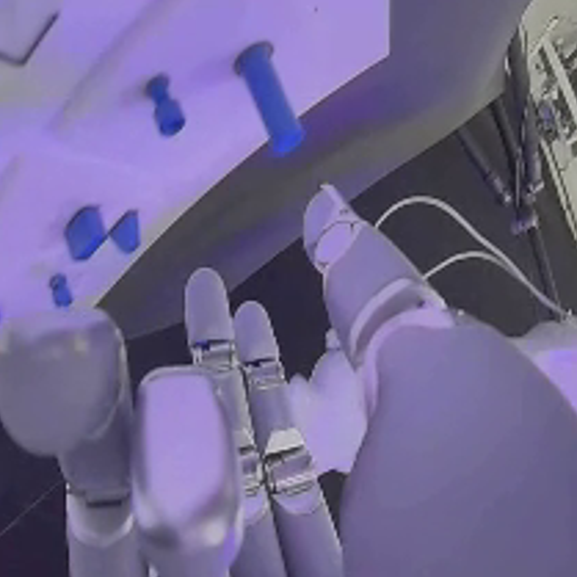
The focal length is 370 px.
(1) Between the spot at pixel <288, 167> and the spot at pixel <418, 12>, which is nearer the lens? Answer in a sentence.
Solution: The spot at pixel <418, 12> is closer to the camera.
(2) If I'm looking through this camera, how far away is the pegs at <269, 98>? Answer in a sentence.
Solution: Its depth is about 0.172 m.
(3) Which is the more faraway one, the spot at pixel <40, 249> or the spot at pixel <503, 230>? Answer in a sentence.
Solution: The more distant is the spot at pixel <503, 230>.
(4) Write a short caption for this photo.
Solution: Robot hand beside a table of small parts
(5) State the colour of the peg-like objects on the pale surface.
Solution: They are blue.
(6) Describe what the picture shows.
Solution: A pale robotic hand with jointed fingers is near the edge of a light surface holding several small blue pieces, with a dark floor, white cables and a dark stand in the background.
